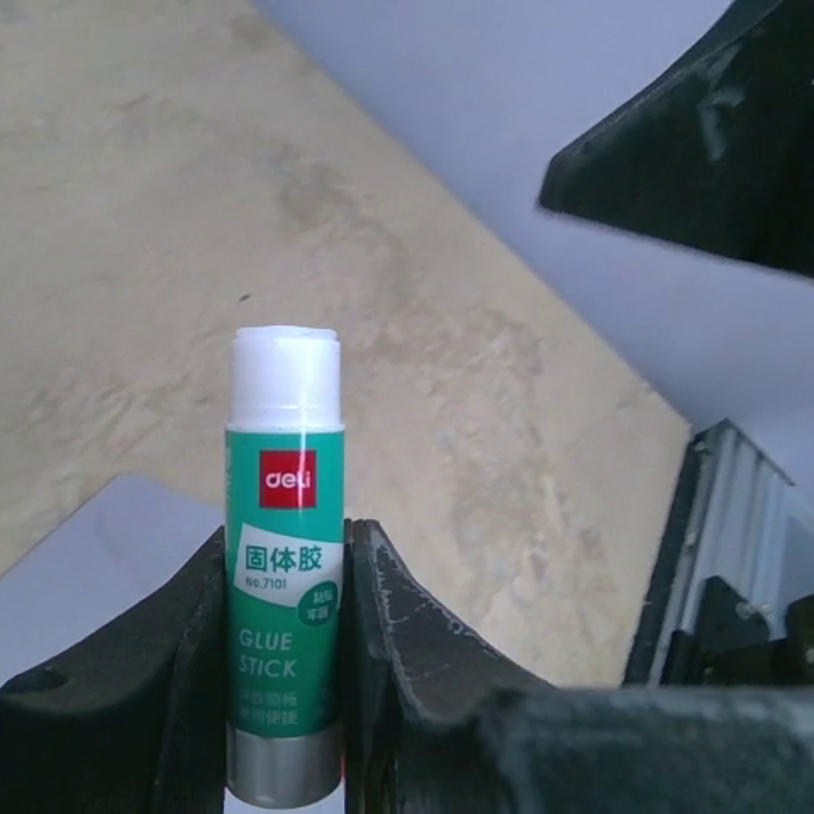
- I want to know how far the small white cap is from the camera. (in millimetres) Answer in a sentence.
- The small white cap sits about 110 mm away.
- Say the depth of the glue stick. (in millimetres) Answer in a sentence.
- It's roughly 109 mm from the lens.
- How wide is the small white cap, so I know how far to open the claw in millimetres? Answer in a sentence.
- It's about 17 mm across.
